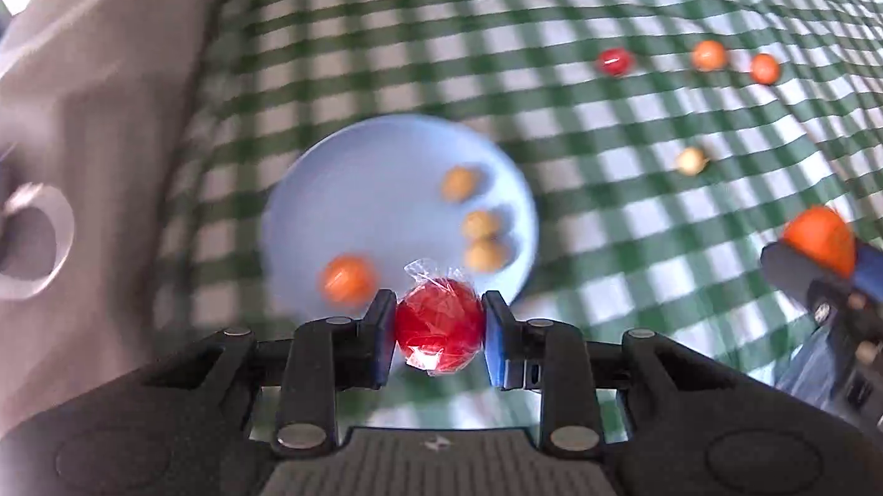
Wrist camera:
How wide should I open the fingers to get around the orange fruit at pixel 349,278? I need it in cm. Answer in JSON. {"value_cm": 3.8}
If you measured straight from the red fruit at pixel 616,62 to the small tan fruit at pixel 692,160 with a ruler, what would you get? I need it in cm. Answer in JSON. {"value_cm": 13.0}
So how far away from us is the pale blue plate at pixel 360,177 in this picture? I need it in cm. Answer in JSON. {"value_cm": 36.9}
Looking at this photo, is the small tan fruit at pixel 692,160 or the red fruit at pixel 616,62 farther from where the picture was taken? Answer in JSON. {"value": "red fruit"}
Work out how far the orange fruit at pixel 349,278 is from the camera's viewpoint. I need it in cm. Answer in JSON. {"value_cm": 29.7}
